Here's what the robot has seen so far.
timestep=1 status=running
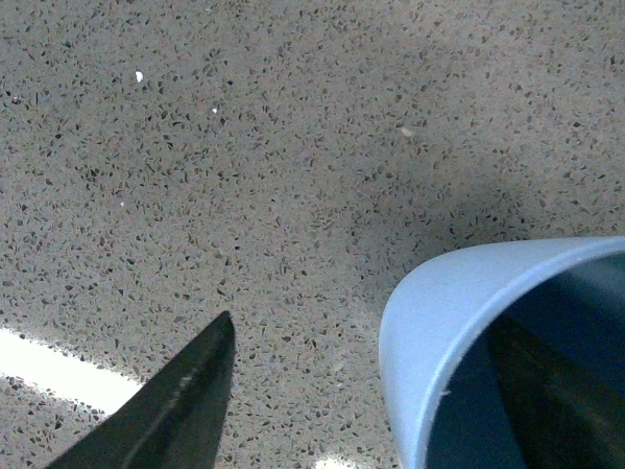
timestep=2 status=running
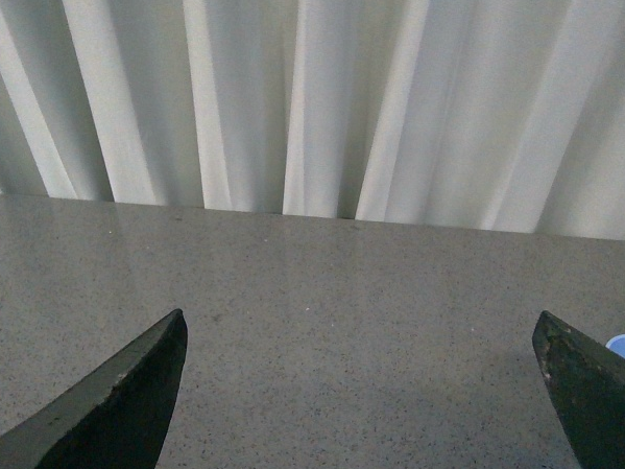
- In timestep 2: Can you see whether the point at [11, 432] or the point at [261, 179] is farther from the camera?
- The point at [261, 179].
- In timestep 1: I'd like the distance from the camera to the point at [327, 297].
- 16.1 cm.
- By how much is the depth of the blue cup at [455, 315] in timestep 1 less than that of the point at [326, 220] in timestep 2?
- 60.9 cm.
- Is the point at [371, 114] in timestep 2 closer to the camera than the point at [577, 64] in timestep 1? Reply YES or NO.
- NO.
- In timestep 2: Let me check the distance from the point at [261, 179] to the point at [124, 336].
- 32.6 cm.
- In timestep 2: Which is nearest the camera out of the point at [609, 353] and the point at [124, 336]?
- The point at [609, 353].
